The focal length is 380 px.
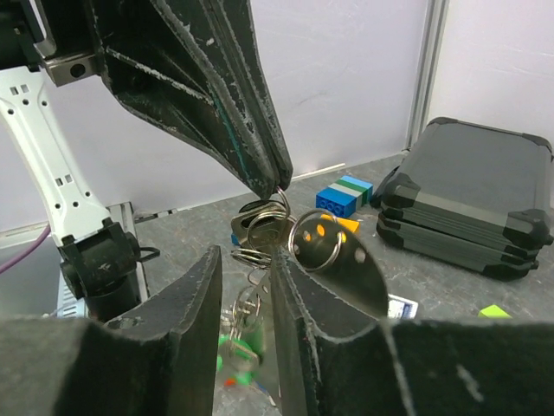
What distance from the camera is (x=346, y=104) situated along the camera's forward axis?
2.849 feet

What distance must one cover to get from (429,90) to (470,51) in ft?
0.417

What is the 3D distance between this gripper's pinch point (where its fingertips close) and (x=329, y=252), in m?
0.036

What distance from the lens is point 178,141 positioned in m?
0.744

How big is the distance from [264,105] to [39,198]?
71.6 centimetres

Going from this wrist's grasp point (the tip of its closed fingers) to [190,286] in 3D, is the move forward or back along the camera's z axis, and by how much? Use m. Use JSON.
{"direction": "back", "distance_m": 0.051}

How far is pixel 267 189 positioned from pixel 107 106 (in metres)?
0.631

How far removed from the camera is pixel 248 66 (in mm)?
119

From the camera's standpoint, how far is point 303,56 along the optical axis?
30.26 inches

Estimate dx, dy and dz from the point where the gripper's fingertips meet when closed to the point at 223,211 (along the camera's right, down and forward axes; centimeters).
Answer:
(-9.2, -1.0, 57.5)

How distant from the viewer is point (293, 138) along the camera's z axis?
33.78 inches

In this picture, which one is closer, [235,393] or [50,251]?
[235,393]

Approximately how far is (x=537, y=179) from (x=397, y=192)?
21.9 centimetres

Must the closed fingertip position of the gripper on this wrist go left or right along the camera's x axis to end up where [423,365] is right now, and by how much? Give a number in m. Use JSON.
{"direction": "right", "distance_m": 0.025}

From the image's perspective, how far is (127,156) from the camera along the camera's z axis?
0.717m

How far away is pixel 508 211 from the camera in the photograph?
1.689 ft

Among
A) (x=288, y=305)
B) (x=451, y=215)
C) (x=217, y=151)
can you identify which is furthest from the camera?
(x=451, y=215)

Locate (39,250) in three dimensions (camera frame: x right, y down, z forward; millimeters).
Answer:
(-424, 76, 635)

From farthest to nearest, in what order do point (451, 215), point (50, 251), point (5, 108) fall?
point (50, 251)
point (451, 215)
point (5, 108)

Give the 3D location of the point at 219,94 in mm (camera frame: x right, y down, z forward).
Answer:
(-18, -36, 116)

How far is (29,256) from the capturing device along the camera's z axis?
0.623m

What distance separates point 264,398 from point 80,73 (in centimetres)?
37.4

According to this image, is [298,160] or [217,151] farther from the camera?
[298,160]

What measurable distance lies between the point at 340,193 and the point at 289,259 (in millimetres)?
585

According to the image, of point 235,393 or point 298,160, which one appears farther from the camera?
point 298,160

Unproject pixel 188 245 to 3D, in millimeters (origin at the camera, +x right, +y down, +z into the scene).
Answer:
(-154, 65, 637)

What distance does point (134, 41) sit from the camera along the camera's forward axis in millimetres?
135
